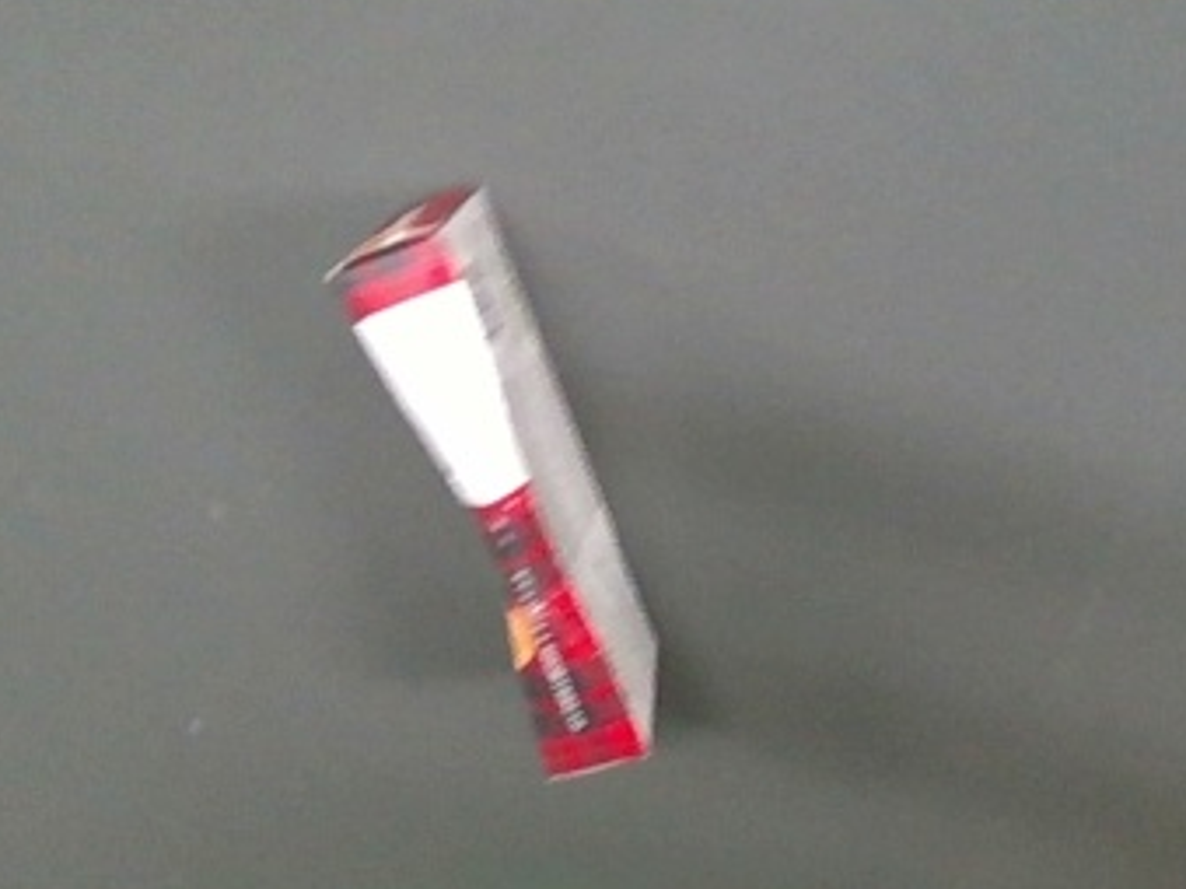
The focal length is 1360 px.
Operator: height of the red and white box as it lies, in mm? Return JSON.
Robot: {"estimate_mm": 109}
